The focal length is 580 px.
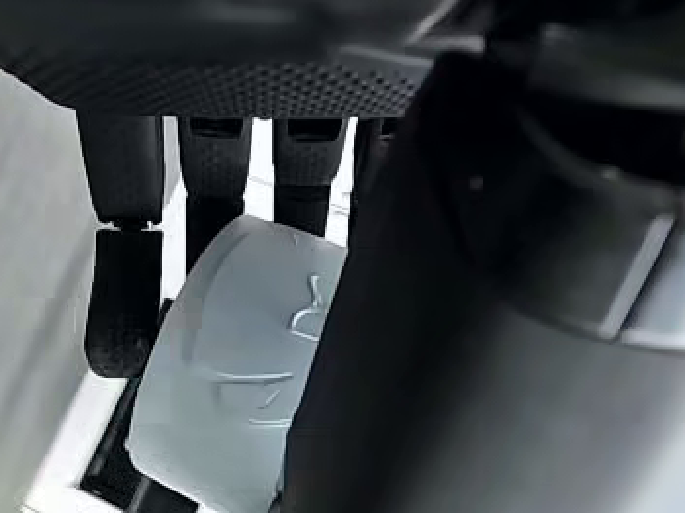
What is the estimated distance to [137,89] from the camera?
86 millimetres

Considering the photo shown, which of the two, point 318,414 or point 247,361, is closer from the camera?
point 318,414

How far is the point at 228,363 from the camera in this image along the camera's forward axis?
0.388ft

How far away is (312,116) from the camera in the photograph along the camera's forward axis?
9.5 cm

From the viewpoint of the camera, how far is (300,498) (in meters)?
0.06

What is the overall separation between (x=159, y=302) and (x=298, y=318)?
0.124 feet

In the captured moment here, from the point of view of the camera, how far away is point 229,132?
134 mm

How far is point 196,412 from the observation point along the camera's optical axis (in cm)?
11.7

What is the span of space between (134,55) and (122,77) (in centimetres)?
2.4

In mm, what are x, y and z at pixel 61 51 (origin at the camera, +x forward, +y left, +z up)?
(62, 31, 23)

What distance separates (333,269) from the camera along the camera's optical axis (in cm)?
13.3

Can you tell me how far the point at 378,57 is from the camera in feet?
0.20

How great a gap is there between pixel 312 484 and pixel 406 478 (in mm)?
12

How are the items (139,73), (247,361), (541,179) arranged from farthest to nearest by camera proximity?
(247,361)
(139,73)
(541,179)

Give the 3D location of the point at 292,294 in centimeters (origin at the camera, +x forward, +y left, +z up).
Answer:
(12.4, 1.1, -0.8)

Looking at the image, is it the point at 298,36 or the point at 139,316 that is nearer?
the point at 298,36

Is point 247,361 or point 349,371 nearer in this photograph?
point 349,371

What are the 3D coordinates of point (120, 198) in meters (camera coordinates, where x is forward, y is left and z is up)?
(0.130, 0.051, 0.013)

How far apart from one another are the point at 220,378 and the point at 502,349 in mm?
85

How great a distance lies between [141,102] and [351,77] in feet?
0.11

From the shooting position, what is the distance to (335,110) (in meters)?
0.10

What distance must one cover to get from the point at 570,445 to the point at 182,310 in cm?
9.3

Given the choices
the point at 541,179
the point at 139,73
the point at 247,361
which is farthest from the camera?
the point at 247,361
